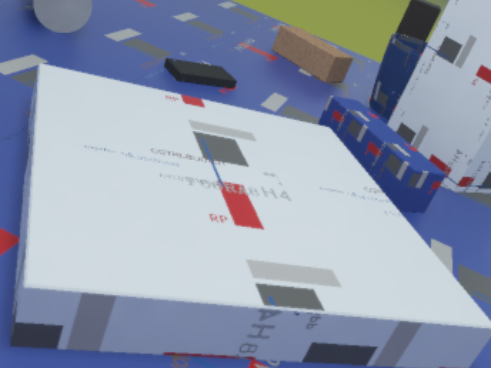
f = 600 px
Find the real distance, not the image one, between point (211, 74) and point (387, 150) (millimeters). 169
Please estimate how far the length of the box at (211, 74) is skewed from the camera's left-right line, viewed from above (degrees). 30
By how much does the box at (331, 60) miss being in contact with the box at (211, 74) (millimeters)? 149
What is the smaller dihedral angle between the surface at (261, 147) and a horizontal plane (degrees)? 0
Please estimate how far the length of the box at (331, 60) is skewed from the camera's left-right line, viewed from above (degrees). 45
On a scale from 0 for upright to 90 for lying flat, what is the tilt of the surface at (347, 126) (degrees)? 0
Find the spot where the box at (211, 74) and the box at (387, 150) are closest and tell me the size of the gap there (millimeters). 81
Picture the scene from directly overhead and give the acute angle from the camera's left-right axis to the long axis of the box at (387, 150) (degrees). 66
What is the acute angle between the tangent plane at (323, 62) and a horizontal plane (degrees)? 90
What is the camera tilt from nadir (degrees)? 64
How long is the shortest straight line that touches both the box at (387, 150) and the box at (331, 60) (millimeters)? 146
